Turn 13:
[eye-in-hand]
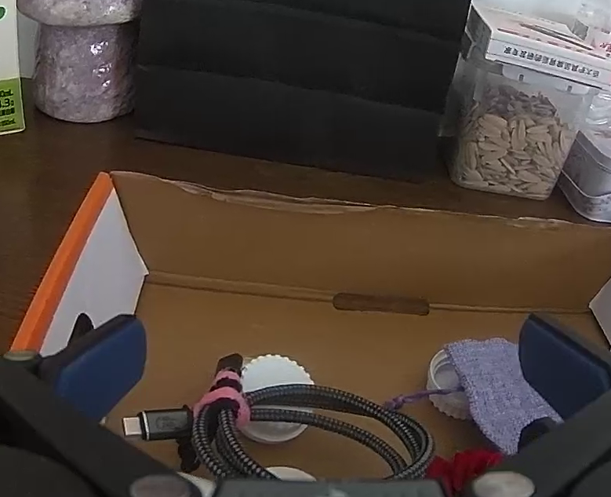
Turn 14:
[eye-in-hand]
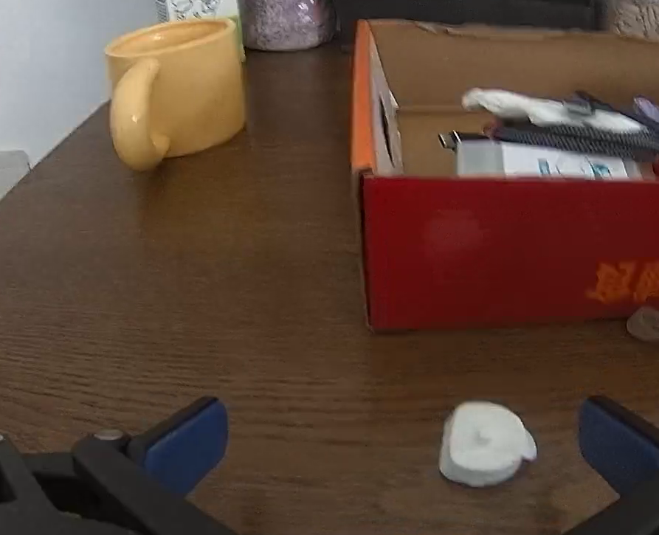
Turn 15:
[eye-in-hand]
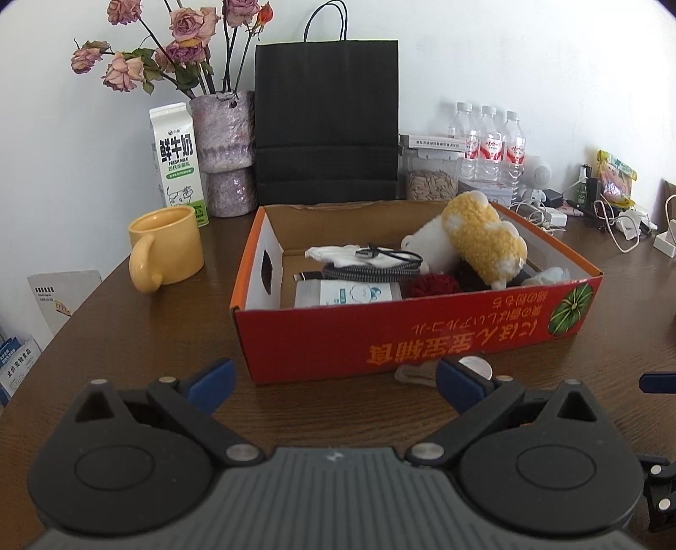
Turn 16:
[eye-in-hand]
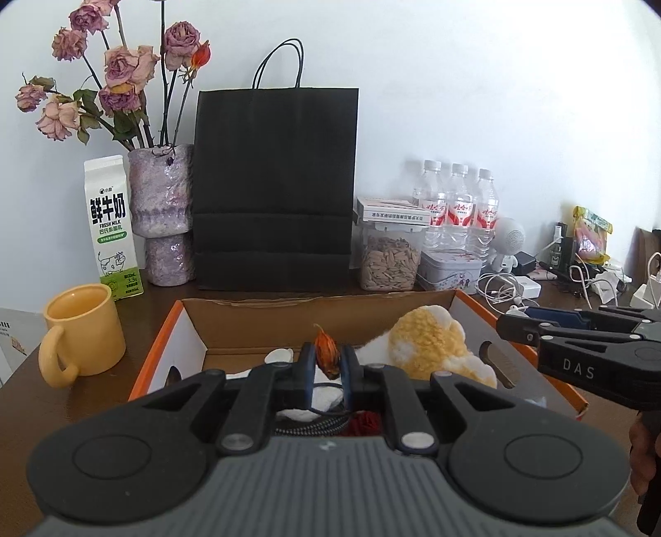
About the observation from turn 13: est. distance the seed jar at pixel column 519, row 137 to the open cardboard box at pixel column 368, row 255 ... 8.3 in
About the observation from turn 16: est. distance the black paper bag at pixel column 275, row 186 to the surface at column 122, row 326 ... 12.2 in
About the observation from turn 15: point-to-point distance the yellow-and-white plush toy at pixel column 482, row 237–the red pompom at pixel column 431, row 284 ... 2.5 in
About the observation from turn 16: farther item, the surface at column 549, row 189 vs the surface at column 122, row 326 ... the surface at column 549, row 189
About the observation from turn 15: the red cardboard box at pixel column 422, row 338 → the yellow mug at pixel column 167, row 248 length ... 11.9 in
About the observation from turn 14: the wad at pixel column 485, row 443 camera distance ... 6.4 in
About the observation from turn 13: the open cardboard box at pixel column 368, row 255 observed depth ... 13.0 in
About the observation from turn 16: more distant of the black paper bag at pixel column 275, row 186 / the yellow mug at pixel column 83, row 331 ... the black paper bag
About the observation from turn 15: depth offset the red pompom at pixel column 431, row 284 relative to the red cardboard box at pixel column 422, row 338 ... 2.6 in
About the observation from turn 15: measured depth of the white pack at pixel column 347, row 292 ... 9.6 in
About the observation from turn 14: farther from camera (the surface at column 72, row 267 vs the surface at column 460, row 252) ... the surface at column 72, row 267
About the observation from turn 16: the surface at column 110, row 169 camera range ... 14.7 in
